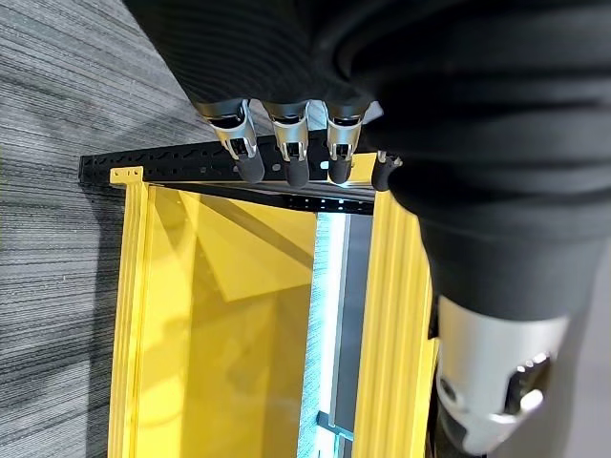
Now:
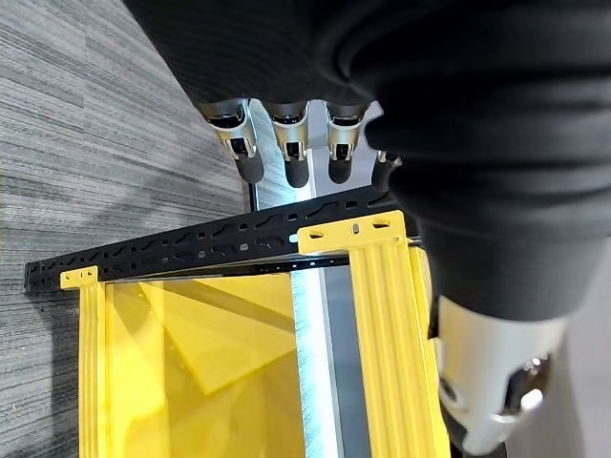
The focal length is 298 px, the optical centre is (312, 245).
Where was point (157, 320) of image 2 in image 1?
[191, 227]
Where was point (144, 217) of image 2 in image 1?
[188, 133]
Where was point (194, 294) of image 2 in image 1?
[226, 212]
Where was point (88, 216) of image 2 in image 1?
[138, 122]
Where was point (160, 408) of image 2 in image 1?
[186, 307]
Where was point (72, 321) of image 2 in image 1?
[117, 216]
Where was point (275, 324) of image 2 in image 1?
[295, 258]
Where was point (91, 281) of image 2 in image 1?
[136, 179]
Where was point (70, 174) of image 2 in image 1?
[124, 75]
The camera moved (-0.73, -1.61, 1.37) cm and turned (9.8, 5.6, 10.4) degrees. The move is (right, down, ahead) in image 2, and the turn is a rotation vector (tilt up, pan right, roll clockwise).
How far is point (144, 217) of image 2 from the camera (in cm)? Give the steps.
Same point in image 1: (188, 133)
Lens distortion: small
With the camera's turn undone = (188, 133) rotated by (-9.8, -5.6, -10.4) degrees = (144, 210)
Shift in y = 210 - 217 = -7 px, too small to triangulate
Depth by eye ≈ 61.2 cm
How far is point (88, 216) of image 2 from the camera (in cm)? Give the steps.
Same point in image 1: (138, 122)
Lens distortion: small
With the camera's turn undone = (138, 122) rotated by (-9.8, -5.6, -10.4) degrees = (90, 208)
Shift in y = 208 - 216 = -8 px, too small to triangulate
Depth by eye ≈ 52.1 cm
